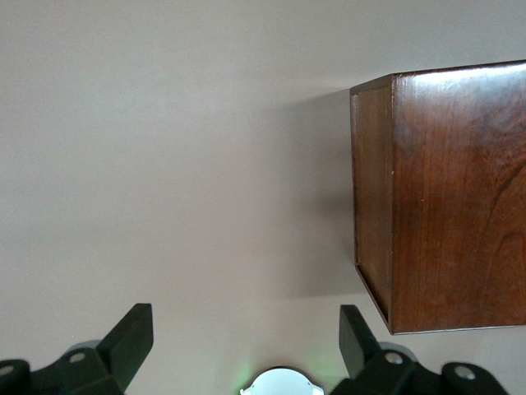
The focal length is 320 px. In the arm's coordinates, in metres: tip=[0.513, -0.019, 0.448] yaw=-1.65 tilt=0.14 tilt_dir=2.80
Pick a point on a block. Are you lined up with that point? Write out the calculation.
Block: pixel (439, 135)
Where the gripper would land: (268, 180)
Gap right in the image ≈ 0.209 m
Gap up in the image ≈ 0.085 m
Image right, in the arm's axes = (cos(yaw), sin(yaw)) = (cos(-1.65), sin(-1.65)) = (-0.079, -0.997)
Image up, in the arm's axes = (-sin(yaw), cos(yaw)) = (0.997, -0.079)
Move = gap right × image right + gap up × image up = 0.209 × (-0.079, -0.997) + 0.085 × (0.997, -0.079) = (0.068, -0.215) m
New position = tip + move = (0.513, -0.019) + (0.068, -0.215) = (0.581, -0.234) m
Length of the move = √(0.068² + (-0.215)²) = 0.225 m
Lined up (within 0.02 m)? 0.225 ≥ 0.02, so no
